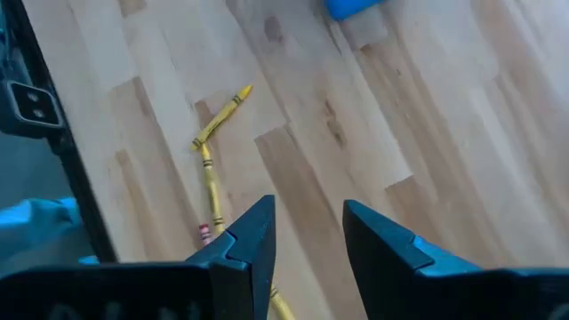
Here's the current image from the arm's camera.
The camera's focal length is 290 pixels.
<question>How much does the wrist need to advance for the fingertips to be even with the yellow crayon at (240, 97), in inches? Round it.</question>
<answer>8 in from the fingertips.</answer>
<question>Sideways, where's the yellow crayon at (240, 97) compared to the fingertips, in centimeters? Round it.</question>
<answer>It's 6 cm to the left.</answer>
